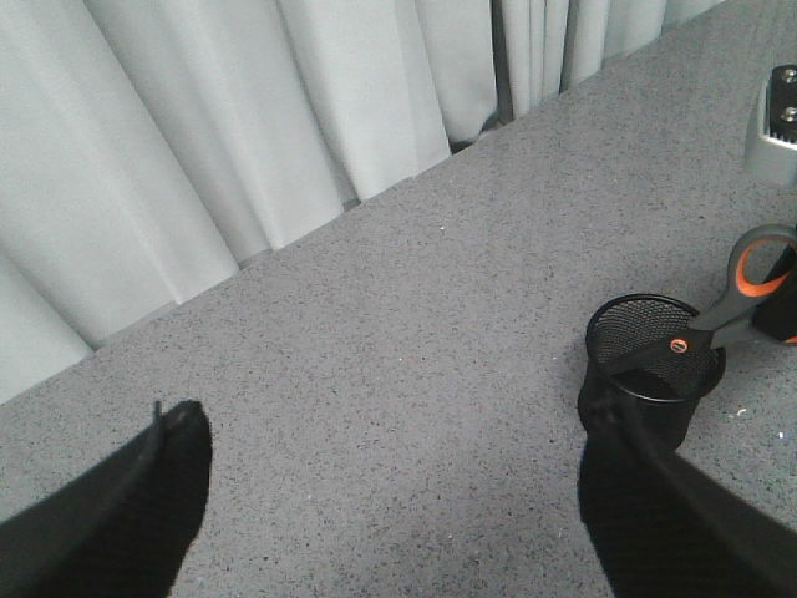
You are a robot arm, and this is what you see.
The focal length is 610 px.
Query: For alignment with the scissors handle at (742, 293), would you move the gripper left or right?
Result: right
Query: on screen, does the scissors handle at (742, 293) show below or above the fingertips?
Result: above
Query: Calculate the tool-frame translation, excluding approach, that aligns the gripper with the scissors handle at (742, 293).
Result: right 212 millimeters, then down 71 millimeters
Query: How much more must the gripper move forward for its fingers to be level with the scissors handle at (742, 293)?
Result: 248 millimeters
